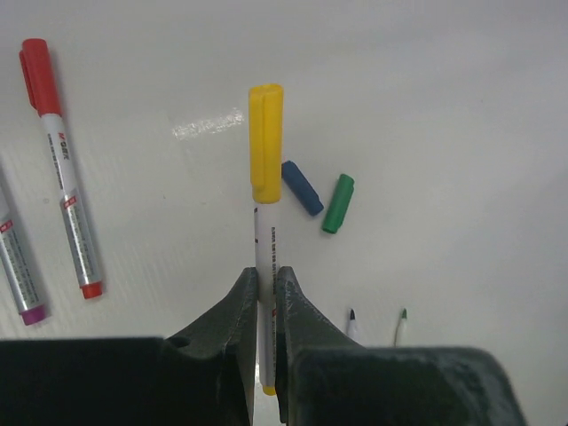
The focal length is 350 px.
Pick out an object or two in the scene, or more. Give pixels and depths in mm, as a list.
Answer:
- green cap [339,203]: 239 mm
- desk [461,106]: 305 mm
- yellow-capped pen [266,232]: 129 mm
- blue cap [302,187]: 231 mm

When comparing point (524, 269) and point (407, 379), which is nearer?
point (407, 379)

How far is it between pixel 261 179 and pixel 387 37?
23.0 centimetres

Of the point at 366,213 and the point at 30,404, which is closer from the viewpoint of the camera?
the point at 30,404

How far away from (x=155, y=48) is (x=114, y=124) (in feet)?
0.19

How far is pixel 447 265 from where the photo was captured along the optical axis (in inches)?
10.93

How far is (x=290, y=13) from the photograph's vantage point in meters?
0.25

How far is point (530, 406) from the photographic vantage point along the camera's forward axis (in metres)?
0.29

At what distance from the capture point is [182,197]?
0.21 m

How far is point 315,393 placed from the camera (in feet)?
0.10

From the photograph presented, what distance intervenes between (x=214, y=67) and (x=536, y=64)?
13.05 inches

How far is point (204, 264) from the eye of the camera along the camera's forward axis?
211mm

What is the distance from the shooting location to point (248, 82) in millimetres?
235

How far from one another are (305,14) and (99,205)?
199mm

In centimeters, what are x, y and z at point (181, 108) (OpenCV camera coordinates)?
(-6.8, -6.8, 21.7)

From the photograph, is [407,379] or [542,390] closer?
[407,379]

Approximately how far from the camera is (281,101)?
11.7 centimetres

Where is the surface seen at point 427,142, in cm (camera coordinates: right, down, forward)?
(11.5, -6.1, 28.6)
